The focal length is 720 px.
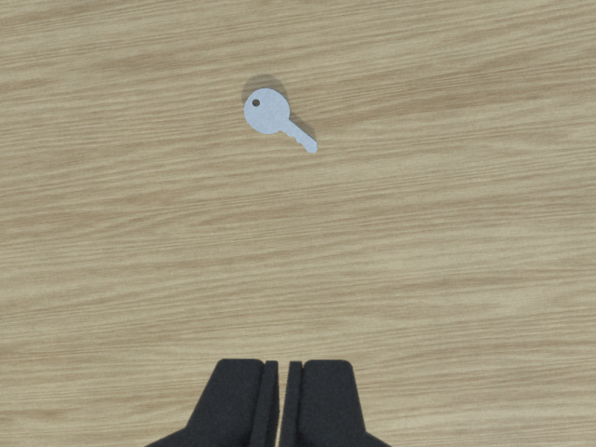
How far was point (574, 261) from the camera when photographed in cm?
38.4

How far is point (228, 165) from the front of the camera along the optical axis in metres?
0.388

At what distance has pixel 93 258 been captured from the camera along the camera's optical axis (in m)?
0.418

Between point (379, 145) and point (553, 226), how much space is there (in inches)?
4.07

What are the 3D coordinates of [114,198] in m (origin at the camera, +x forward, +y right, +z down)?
(0.404, -0.102, -0.014)

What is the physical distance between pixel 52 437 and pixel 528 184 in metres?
0.333

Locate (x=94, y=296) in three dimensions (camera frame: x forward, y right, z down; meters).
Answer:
(0.427, -0.119, 0.043)

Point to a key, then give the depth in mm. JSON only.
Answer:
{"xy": [275, 116], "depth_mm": 372}

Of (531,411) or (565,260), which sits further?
(531,411)

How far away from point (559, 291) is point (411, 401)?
10.9cm

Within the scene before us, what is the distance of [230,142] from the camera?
1.259 ft

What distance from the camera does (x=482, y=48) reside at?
1.151ft

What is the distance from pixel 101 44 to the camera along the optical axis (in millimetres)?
374

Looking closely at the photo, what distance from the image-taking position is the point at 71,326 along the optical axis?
0.436m

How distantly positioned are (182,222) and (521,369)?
212 millimetres

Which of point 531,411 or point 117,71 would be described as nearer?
point 117,71

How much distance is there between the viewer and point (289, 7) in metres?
0.356
